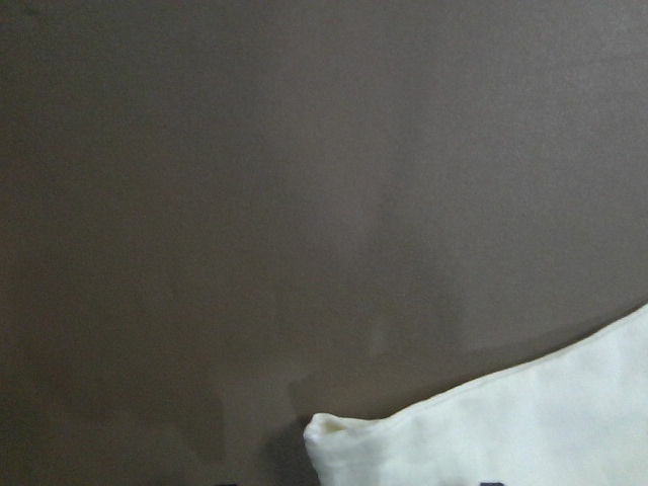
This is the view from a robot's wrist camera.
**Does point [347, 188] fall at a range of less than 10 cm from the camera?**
No

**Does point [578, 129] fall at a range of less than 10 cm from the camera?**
No

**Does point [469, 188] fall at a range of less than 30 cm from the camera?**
Yes

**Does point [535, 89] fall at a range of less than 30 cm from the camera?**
Yes

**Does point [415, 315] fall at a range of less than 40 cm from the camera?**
Yes

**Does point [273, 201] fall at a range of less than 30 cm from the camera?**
Yes

